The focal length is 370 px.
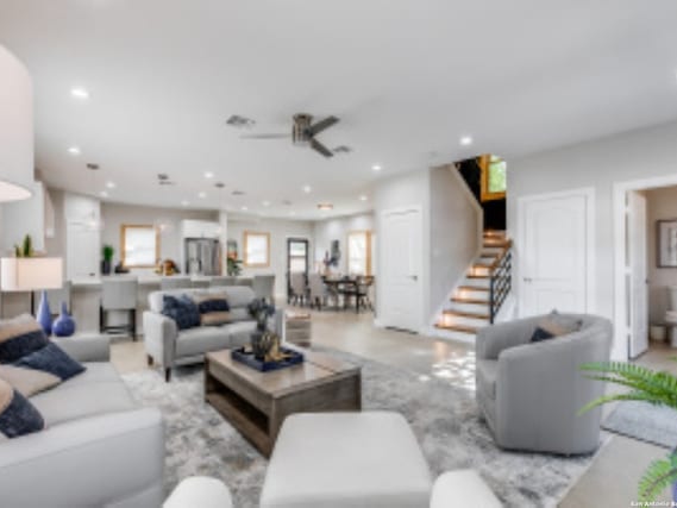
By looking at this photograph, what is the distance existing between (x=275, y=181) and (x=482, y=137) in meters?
3.83

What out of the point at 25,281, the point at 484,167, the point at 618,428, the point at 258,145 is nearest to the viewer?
the point at 618,428

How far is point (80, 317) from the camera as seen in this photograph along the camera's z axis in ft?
18.2

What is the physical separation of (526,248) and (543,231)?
1.07 feet

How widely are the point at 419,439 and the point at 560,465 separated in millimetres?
863

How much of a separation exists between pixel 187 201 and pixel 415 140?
6769mm

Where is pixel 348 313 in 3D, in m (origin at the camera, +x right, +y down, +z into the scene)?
(0.23, 1.37, 8.54)

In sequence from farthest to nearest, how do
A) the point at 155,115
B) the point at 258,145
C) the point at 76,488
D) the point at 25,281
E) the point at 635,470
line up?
the point at 258,145
the point at 155,115
the point at 25,281
the point at 635,470
the point at 76,488

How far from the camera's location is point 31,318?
2.78m

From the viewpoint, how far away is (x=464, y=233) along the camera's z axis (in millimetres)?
6752

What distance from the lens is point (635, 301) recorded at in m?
4.58

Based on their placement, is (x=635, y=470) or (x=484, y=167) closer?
(x=635, y=470)

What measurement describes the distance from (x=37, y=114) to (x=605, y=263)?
6.54 m

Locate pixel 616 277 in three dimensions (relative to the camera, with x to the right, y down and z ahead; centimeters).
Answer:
(338, 29, 438)

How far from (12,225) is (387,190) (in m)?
5.33

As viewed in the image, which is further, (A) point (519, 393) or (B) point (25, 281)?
(B) point (25, 281)

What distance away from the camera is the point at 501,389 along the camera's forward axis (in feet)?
7.61

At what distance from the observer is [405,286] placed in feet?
21.0

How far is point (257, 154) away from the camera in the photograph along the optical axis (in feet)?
17.2

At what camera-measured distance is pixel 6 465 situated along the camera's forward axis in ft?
4.05

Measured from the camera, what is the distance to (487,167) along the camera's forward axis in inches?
319

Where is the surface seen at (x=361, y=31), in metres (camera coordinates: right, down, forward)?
(0.15, -1.46, 2.43)
